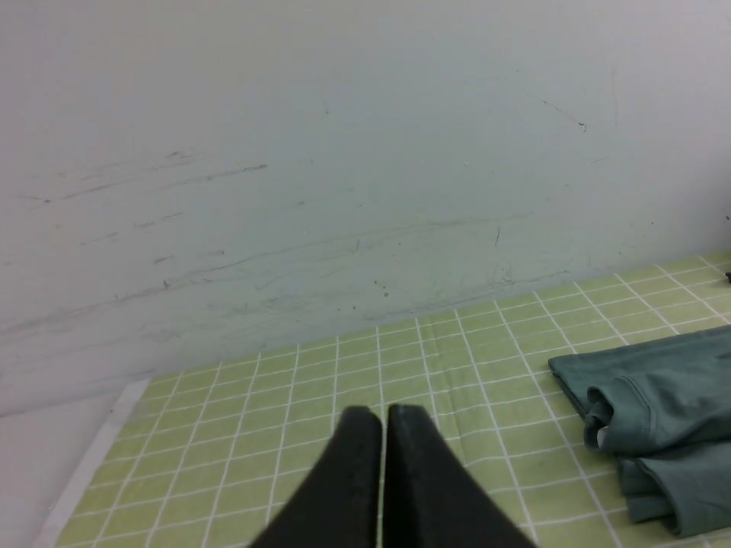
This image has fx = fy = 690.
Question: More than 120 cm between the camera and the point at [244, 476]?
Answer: No.

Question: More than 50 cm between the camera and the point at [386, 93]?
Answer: Yes.

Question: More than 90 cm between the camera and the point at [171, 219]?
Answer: No.

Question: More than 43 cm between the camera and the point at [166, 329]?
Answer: Yes.

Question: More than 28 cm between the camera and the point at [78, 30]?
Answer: Yes.

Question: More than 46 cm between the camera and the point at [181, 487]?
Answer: Yes.

